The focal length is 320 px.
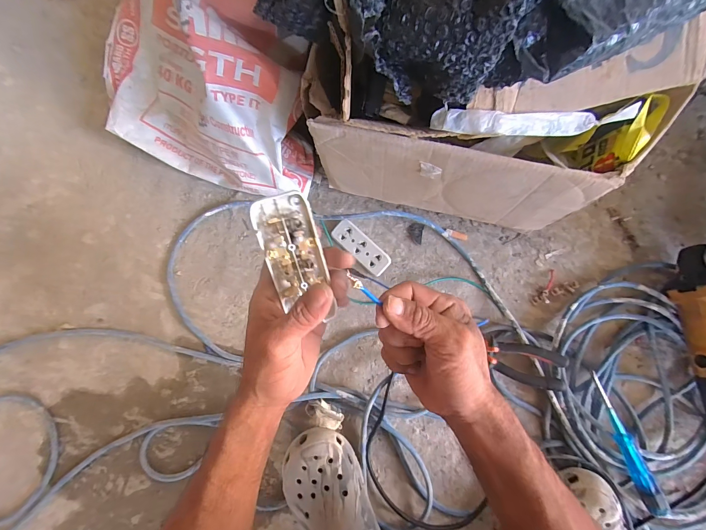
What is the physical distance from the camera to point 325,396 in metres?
0.493

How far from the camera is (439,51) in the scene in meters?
0.256

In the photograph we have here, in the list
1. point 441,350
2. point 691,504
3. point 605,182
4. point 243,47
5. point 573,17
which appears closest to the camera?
point 441,350

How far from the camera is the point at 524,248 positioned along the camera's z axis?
0.540 metres

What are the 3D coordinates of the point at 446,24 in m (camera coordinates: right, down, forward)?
(0.071, -0.180, 0.241)

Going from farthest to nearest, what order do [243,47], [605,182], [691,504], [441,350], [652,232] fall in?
[652,232]
[691,504]
[243,47]
[605,182]
[441,350]

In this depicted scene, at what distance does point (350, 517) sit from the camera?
0.434 metres

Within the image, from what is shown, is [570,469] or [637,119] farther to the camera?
[570,469]

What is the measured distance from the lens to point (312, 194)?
56.6 centimetres

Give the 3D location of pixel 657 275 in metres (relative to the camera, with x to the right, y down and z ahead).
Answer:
(0.487, 0.016, 0.514)

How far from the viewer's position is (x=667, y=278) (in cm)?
50.3

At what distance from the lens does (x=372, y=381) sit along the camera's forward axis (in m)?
0.526

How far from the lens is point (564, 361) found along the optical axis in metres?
0.465

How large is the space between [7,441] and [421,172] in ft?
2.540

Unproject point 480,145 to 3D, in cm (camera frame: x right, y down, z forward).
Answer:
(16.2, -15.1, 40.5)

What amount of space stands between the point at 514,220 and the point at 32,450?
0.843m

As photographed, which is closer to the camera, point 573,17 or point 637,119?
point 573,17

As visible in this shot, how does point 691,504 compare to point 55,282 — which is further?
point 55,282

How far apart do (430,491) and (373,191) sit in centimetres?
46.7

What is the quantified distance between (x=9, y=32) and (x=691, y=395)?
131.8cm

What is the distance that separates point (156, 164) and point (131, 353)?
33.5cm

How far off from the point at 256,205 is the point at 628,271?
619 mm

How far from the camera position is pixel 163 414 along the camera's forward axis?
1.736 ft
